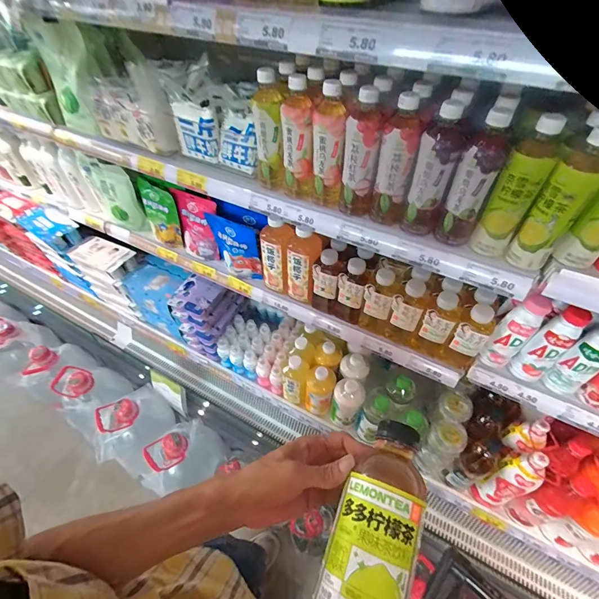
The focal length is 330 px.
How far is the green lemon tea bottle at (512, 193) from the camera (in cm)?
49.4
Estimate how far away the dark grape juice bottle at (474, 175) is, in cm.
51.1
